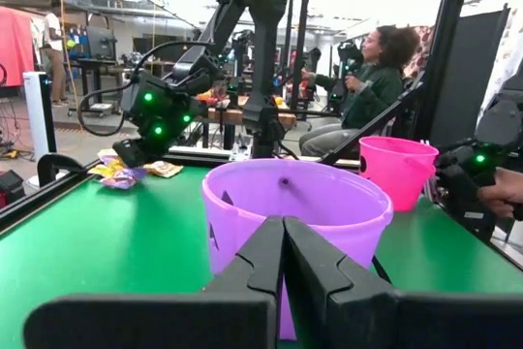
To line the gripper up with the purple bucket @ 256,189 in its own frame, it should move 0.012 meters to the left and 0.087 meters down.
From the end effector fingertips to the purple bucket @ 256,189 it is 0.268 meters.
